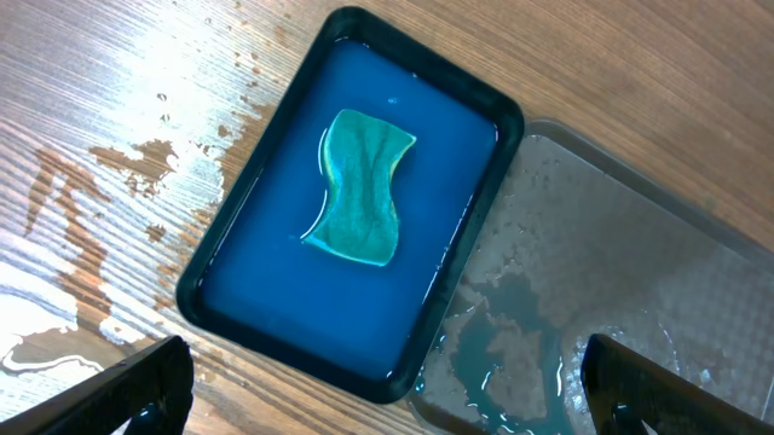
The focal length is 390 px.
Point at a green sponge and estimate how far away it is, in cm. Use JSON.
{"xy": [364, 146], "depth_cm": 30.9}
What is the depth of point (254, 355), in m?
0.311
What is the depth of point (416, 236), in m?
0.341
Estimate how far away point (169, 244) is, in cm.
30.3
